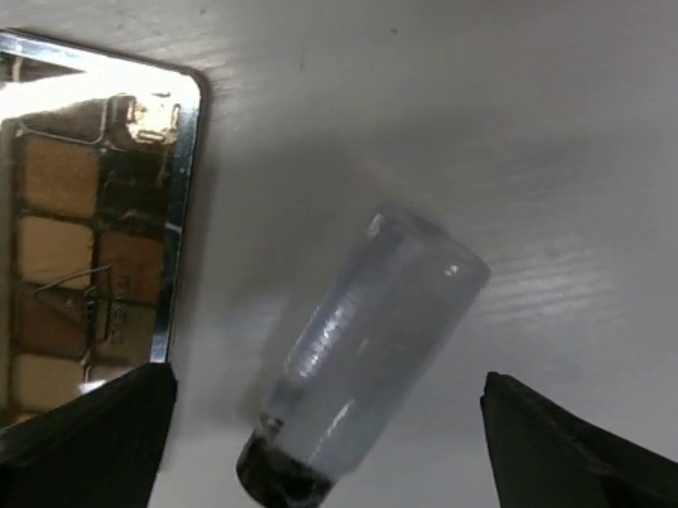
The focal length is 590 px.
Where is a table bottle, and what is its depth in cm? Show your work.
Position in the image: (356, 358)
Opposite edges: (302, 333), (401, 401)
Span in the image = sqrt((401 - 302)^2 + (401 - 333)^2) = 120 px
True span ≈ 3.3 cm
Depth = focal length * true span / span in the image = 590 * 3.3 / 120 = 16.2 cm
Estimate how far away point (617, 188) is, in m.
0.172
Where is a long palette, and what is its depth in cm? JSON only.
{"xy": [80, 267], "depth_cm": 16.1}
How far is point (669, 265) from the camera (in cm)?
18.4
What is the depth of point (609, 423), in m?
0.207
